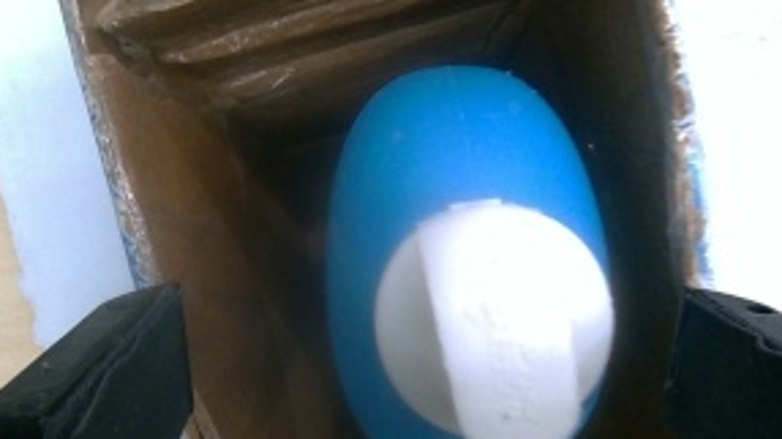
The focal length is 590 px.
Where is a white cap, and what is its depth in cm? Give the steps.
Location: (494, 304)
Edges: (385, 270), (600, 378)
Apparent size = √((600 - 385)² + (378 - 270)²) = 241 px
True size ≈ 3.2 cm
Depth = focal length · true size / apparent size = 590 · 3.2 / 241 = 7.8 cm
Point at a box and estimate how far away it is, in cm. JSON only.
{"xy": [241, 39], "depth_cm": 14.3}
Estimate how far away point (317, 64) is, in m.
0.172
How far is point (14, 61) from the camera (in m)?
0.283
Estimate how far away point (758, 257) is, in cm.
26.6
